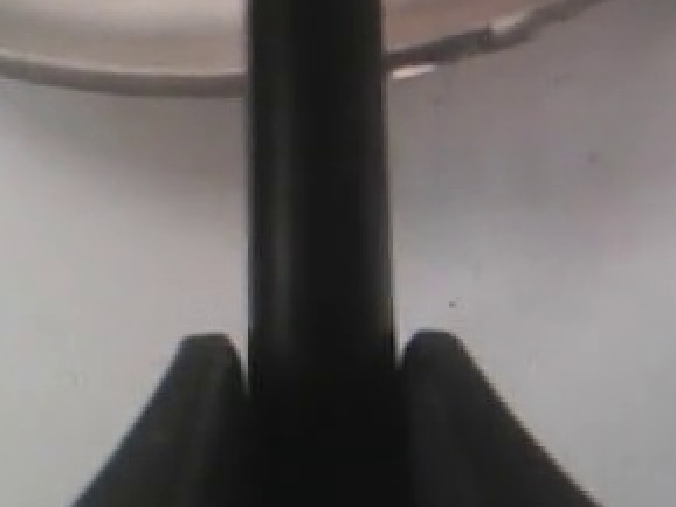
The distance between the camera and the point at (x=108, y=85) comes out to 15.1 centimeters.
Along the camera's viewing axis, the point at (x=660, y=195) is 15.1 centimeters out.
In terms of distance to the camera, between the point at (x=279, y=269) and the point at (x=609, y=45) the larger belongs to the point at (x=609, y=45).
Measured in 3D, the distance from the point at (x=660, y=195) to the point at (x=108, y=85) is 7.4 centimeters.
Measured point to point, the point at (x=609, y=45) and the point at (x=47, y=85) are 7.4 centimeters apart.
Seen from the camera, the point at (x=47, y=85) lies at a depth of 15.3 centimeters.
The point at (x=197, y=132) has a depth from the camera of 16.1 centimeters.
